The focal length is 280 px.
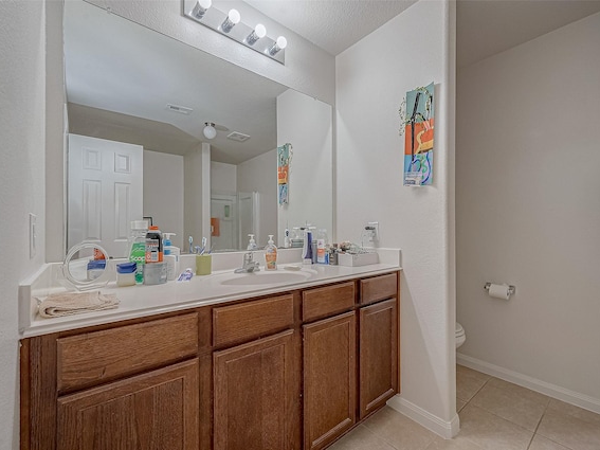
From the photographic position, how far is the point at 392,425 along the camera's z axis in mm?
1628

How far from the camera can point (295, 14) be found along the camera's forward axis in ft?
5.92

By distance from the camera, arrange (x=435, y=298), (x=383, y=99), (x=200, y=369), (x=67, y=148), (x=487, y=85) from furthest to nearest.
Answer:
(x=487, y=85), (x=383, y=99), (x=435, y=298), (x=67, y=148), (x=200, y=369)

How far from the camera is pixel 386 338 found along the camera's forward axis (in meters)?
1.66

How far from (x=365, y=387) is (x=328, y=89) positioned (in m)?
2.06

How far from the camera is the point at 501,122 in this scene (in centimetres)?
214

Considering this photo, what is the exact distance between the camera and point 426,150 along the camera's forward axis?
1598 mm

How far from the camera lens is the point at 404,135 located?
5.67 ft

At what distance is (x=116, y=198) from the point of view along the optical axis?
1.37m

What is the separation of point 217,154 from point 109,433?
136 centimetres

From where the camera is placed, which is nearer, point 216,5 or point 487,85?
point 216,5

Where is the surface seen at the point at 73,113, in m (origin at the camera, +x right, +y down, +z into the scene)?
(-1.00, -0.49, 1.29)

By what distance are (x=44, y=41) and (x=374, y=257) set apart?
6.30 feet

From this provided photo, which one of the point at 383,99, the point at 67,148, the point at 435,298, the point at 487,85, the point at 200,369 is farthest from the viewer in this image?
the point at 487,85

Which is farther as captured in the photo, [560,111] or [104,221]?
[560,111]

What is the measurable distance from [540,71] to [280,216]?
2128 mm

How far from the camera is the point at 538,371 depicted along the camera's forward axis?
75.9 inches

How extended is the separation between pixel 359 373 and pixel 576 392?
1534mm

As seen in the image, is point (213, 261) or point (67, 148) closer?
point (67, 148)

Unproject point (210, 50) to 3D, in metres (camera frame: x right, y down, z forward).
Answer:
(-0.50, -0.99, 1.62)

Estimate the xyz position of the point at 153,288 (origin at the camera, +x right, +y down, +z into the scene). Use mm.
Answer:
(-584, 256, 1159)

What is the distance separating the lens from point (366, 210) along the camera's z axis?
1.99 meters

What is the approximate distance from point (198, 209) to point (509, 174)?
225 centimetres
